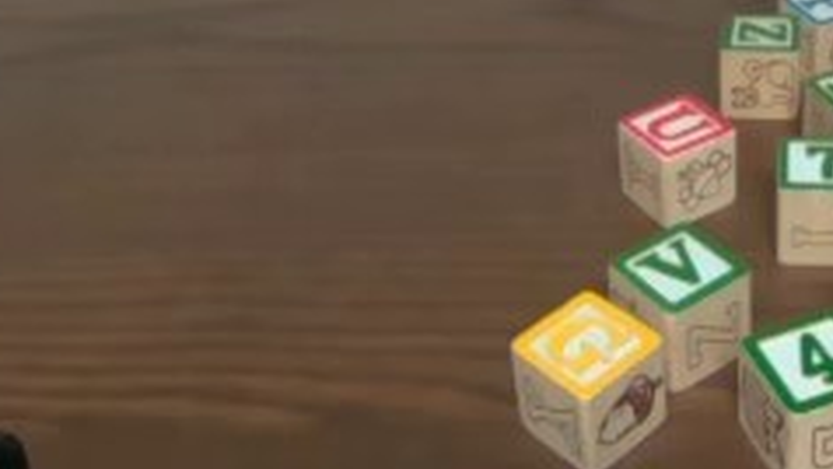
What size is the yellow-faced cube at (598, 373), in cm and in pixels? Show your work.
True size ≈ 4.4 cm
Edges: (528, 430), (654, 329)
Apparent size = sqrt((654 - 528)^2 + (430 - 329)^2) = 161 px
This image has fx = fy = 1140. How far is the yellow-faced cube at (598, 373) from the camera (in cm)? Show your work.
Depth = focal length * true size / apparent size = 1140 * 4.4 / 161 = 31.2 cm
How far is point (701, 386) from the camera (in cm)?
32.4
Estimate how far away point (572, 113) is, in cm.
45.3
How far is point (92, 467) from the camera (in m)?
0.316
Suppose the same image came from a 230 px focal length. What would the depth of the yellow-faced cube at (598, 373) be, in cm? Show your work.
Depth = focal length * true size / apparent size = 230 * 4.4 / 161 = 6.3 cm
